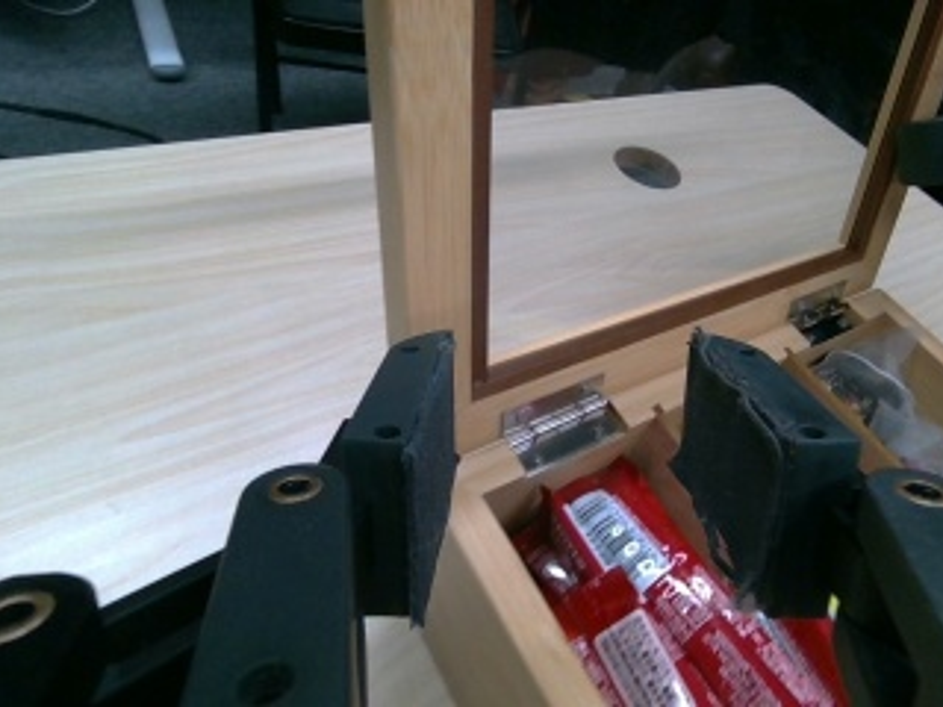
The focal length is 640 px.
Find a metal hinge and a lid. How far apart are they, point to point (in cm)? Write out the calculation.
Metal hinge: at (564, 422), depth ≈ 19.3 cm
Lid: at (640, 178), depth ≈ 18.4 cm
Offset across the image ≈ 7.5 cm
Depth offset = 19.3 - 18.4 = 0.9 cm
Distance = √(offset across the image² + depth offset²) = √(7.5² + 0.9²) = 7.6 cm
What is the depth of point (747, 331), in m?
0.237
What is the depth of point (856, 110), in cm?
23.6
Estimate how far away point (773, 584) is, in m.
0.078
